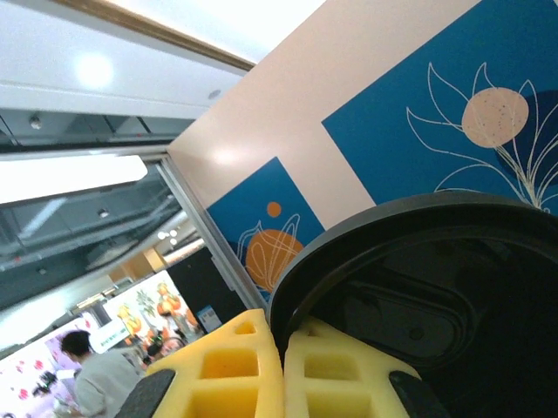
- Let me know the depth of point x=180, y=26.
- Around 2.25 meters
- Let me know the depth of point x=210, y=59.
- Around 2.67 meters
- Let me know the depth of point x=524, y=26.
- Around 0.57 meters
- Let me know the depth of point x=125, y=213.
- Around 5.22 meters
- Let me know the depth of point x=64, y=192.
- Around 0.56 meters
- Let me know the depth of point x=320, y=28.
- Around 0.69 meters
